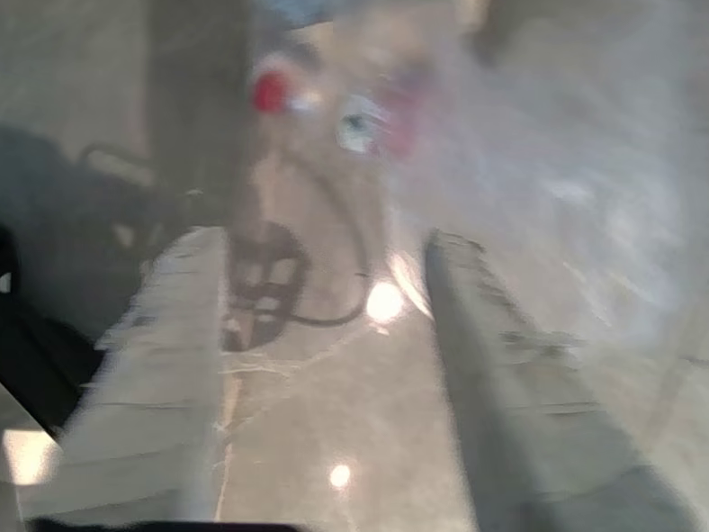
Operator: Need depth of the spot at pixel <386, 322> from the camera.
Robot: ~24.0 inches
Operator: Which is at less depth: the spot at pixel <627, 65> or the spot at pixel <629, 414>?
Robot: the spot at pixel <627, 65>
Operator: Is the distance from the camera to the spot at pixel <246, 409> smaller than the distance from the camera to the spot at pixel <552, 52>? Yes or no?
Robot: no
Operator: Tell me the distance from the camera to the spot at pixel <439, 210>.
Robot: ~22.8 inches
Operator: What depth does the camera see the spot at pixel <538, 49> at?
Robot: ~21.4 inches
